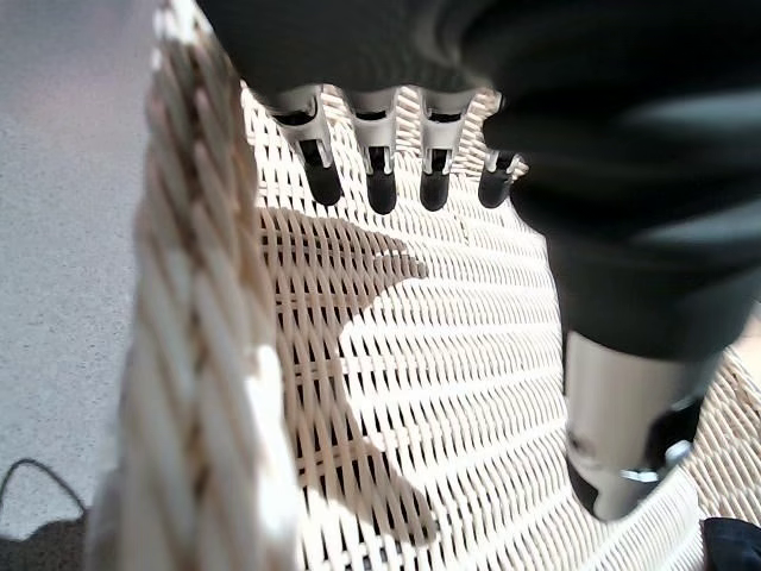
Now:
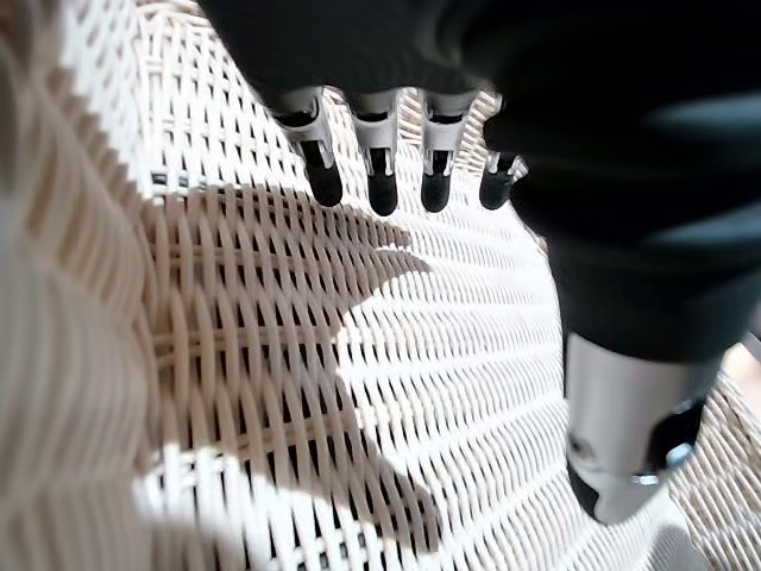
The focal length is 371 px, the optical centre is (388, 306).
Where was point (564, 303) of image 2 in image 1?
on the gripper
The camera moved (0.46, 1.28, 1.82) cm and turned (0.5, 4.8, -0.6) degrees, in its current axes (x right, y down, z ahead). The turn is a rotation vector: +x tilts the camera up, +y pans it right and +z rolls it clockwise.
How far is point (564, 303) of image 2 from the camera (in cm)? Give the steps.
Same point in image 1: it moves with the camera, so can't triangulate
Depth by eye ≈ 6.5 cm
